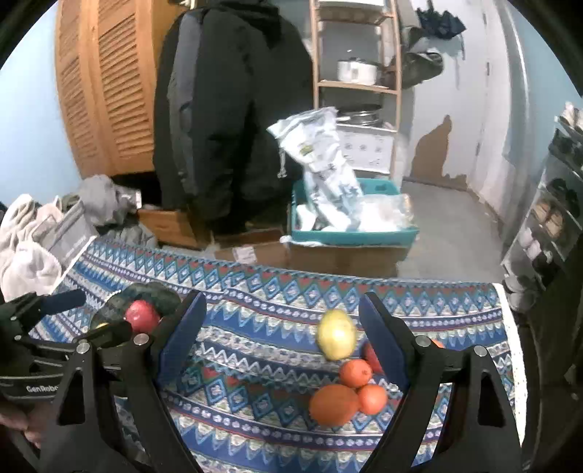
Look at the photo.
The picture puts the spot at 419,87 at a depth of 1.05 m.
The picture puts the spot at 343,223 at a depth of 0.61 m.
The picture puts the spot at 378,223 at a depth of 0.58 m.
The picture puts the spot at 361,227 at a depth of 0.58 m.
The picture puts the spot at 383,343 at a depth of 0.08 m.
